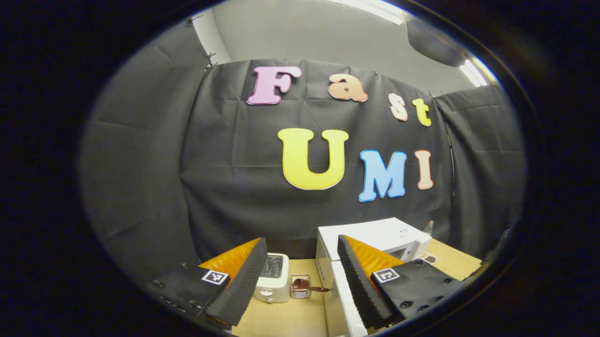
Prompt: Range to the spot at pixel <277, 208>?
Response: 25.4 inches.

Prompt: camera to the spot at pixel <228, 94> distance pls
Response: 25.5 inches.

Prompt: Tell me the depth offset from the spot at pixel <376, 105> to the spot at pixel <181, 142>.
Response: -9.2 inches.

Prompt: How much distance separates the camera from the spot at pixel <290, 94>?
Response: 27.9 inches.

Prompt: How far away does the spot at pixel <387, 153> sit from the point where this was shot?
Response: 30.0 inches.

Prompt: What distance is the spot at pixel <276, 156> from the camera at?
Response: 26.5 inches.

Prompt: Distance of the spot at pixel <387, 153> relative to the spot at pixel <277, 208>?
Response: 27.2 inches.

